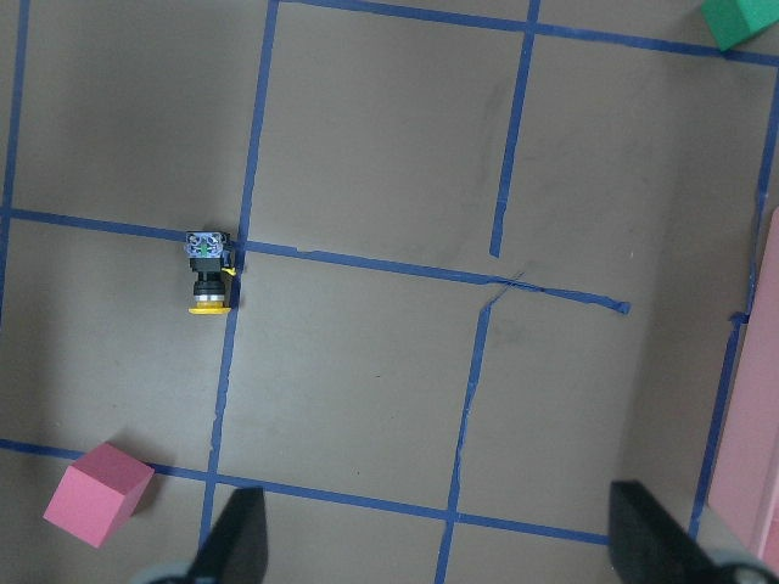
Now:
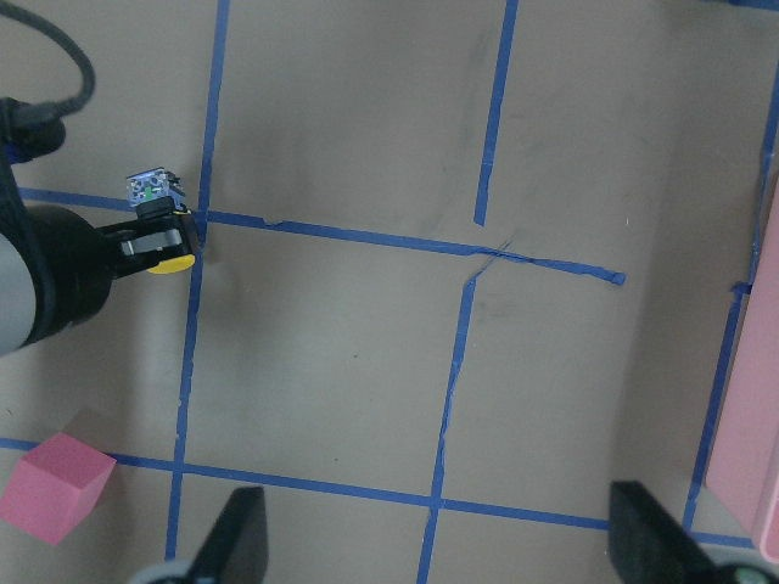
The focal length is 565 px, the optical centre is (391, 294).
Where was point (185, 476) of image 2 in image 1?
[218, 486]
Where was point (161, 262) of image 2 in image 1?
moved
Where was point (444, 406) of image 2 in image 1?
[461, 425]
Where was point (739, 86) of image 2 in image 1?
[734, 133]
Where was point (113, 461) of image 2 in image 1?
[152, 471]
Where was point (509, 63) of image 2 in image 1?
[522, 111]
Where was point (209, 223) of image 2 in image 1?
[248, 252]
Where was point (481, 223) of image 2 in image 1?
[496, 255]
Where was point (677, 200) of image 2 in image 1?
[678, 235]
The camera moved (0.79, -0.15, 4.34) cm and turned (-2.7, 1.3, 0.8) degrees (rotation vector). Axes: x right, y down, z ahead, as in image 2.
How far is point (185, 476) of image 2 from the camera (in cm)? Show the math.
Match in image 1: (218, 486)
Lens distortion: small
Without the rotation = (218, 486) rotated by (2.7, -1.3, -0.8) degrees = (209, 460)
Parallax in x = 209 - 185 = 24 px
Pixels from centre = 209 - 391 = -182 px
Depth = (focal length * move right - pixels from centre * move ahead) / parallax = (565 * 0.79 - (-182) * 4.34) / 24 = (446.35 - (-789.88)) / 24 = 1236.23 / 24 = 51.5 cm
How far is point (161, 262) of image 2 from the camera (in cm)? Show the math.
Match in image 1: it moved, so can't triangulate
Estimated depth ≈ 41.7 cm
